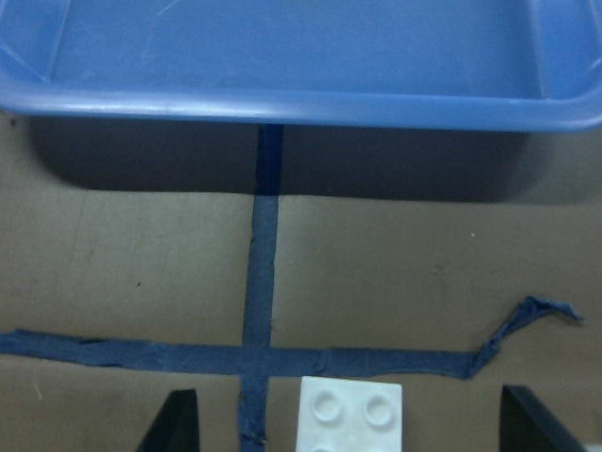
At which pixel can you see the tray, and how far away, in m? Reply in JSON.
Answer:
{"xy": [287, 108], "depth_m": 0.176}

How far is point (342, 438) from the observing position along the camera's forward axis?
0.497ft

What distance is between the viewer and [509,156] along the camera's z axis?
209 mm

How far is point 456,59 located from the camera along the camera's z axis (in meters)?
0.227

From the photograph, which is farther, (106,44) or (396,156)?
(106,44)

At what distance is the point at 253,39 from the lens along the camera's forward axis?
0.231 m

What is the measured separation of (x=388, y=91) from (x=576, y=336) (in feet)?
0.410

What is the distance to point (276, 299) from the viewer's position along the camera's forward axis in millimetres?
188

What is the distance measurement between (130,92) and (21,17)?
75 millimetres

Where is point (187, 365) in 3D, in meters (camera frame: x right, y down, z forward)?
(-0.040, 0.050, 0.179)

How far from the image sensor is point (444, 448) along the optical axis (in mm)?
170

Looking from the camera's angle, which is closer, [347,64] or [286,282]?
[286,282]

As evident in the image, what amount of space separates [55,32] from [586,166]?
242mm

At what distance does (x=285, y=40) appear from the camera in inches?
9.10

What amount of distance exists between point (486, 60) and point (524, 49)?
0.76 inches

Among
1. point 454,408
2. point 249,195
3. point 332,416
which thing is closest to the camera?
point 332,416

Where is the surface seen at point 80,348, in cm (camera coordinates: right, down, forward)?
(-7.9, 4.4, 18.1)

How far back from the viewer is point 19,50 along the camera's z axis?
0.205 metres
